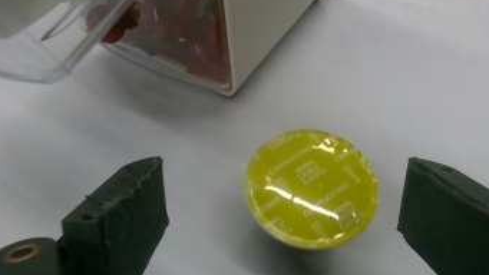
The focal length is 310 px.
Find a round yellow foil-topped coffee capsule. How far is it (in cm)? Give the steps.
Position in the image: (311, 188)
Edge pixels: (245, 189), (377, 189)
Size in pixels = 377 - 245 = 132 px
True size ≈ 5.2 cm
Distance from the camera = focal length × true size / size in pixels = 310 × 5.2 / 132 = 12.2 cm
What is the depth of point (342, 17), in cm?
24.2
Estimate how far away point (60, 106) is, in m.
0.199
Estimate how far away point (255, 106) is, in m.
0.196
